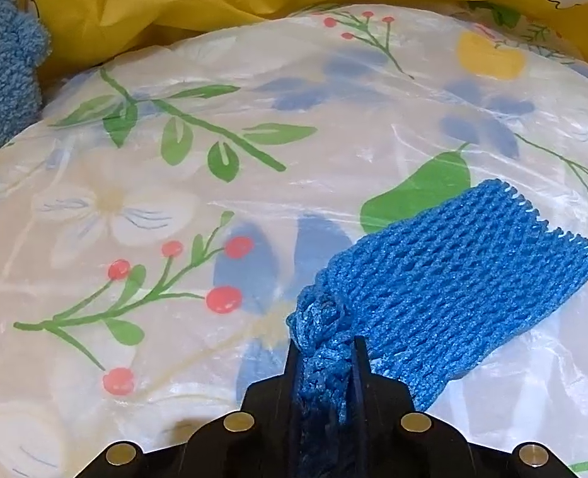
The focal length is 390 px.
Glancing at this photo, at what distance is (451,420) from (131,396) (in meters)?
0.111

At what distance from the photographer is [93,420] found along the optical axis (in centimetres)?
11.3

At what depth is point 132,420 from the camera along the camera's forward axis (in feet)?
0.373

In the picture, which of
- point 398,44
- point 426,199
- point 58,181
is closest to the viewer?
point 426,199

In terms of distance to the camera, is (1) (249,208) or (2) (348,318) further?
(1) (249,208)

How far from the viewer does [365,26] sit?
0.291 m

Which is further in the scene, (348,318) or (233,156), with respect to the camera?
(233,156)

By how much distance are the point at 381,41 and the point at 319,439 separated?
29.5 cm

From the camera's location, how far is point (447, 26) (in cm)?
29.1

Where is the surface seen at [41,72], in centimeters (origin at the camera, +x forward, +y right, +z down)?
(27.6, -23.8, -15.6)

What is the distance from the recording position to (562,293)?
0.413ft

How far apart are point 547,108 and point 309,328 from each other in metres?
0.255

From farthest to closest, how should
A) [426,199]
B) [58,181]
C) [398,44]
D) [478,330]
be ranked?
1. [398,44]
2. [58,181]
3. [426,199]
4. [478,330]

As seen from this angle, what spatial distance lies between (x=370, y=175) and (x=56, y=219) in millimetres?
174

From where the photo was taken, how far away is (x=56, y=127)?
0.782 feet

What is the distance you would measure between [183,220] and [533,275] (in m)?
0.157

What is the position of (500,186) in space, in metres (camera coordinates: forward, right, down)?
(0.157, 0.094, -0.025)

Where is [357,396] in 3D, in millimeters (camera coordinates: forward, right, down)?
(91, 16, 40)

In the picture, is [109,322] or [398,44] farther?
[398,44]

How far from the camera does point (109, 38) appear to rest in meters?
0.265

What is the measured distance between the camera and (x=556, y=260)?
133mm

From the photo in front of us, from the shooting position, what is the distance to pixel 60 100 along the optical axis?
26.7cm

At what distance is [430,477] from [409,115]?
0.718ft
